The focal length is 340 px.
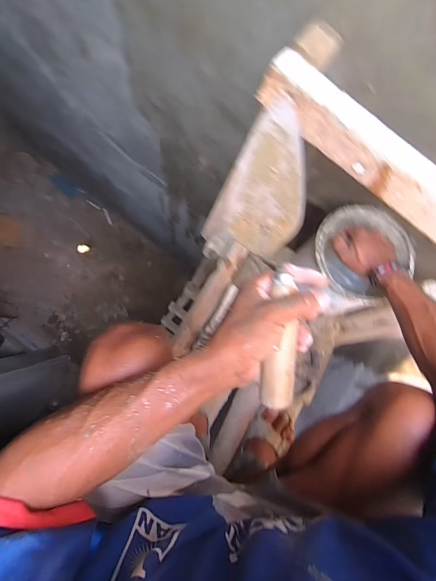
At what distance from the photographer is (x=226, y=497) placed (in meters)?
0.513

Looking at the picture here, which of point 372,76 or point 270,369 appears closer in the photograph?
point 270,369

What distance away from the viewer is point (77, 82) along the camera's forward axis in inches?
43.73

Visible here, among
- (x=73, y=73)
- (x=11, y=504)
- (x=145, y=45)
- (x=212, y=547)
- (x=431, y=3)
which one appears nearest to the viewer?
(x=11, y=504)

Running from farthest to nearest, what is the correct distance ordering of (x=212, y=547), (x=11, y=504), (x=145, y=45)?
(x=145, y=45)
(x=212, y=547)
(x=11, y=504)

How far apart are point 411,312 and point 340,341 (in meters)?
0.432

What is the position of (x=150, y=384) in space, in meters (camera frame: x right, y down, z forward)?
(-0.057, 0.080, 0.287)

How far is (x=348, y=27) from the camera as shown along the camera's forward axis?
40.1 cm

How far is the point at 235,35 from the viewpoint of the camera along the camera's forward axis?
20.52 inches

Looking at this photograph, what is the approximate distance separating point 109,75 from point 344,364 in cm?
133.3

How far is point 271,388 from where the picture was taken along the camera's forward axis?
0.328 m

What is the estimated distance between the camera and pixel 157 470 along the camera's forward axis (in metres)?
0.376

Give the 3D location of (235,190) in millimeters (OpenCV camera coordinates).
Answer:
(16, -91, 311)

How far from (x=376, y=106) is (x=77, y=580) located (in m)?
0.597

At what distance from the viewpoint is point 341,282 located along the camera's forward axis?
675mm

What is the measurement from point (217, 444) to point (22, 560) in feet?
1.679

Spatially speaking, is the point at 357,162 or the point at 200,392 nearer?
the point at 200,392

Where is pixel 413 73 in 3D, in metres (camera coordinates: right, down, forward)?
(0.226, -0.251, 0.394)

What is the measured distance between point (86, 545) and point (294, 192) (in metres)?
0.379

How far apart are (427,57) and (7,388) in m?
2.511

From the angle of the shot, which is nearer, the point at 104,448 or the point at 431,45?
the point at 104,448

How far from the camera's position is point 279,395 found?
32.8 cm

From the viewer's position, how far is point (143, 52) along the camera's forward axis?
0.741m
